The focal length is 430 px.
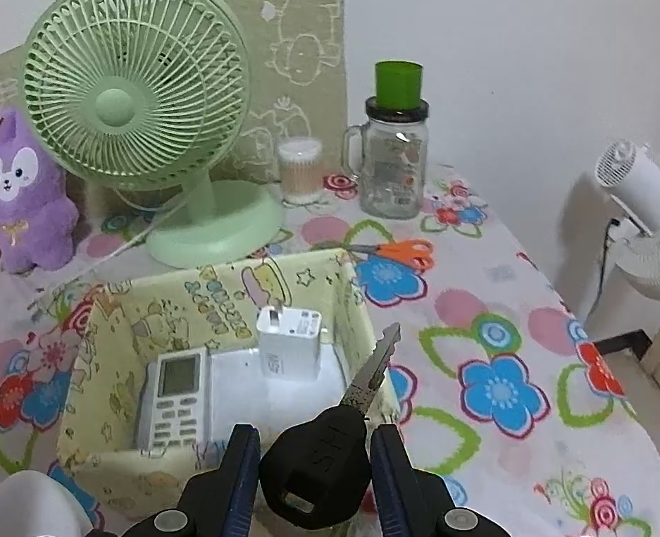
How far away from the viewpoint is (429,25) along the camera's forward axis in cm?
52.3

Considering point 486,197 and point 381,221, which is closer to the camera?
point 381,221

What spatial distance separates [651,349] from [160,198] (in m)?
1.46

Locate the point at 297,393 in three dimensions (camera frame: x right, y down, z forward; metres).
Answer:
(-0.026, 0.099, 0.334)

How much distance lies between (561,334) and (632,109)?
590mm

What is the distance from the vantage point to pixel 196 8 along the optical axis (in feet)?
0.92

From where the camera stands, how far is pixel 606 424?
0.988ft

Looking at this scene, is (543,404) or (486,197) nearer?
(543,404)

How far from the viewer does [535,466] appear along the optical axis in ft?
0.92

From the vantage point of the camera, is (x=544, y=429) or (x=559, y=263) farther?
(x=559, y=263)

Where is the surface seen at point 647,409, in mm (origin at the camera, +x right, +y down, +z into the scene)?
(1036, 408, 1072)

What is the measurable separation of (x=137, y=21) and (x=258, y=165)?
35.0 centimetres

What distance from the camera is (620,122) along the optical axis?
26.35 inches

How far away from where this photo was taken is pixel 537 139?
2.197 feet

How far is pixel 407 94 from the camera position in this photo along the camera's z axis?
1.441 feet

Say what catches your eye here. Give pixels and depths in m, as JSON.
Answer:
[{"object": "yellow box", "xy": [107, 340], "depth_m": 0.290}, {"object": "white charger", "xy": [288, 343], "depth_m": 0.315}, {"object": "white remote control", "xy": [175, 403], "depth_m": 0.304}, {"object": "key", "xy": [318, 466], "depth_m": 0.108}]

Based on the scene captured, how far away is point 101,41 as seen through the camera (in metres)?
0.27

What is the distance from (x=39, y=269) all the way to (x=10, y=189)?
0.12m
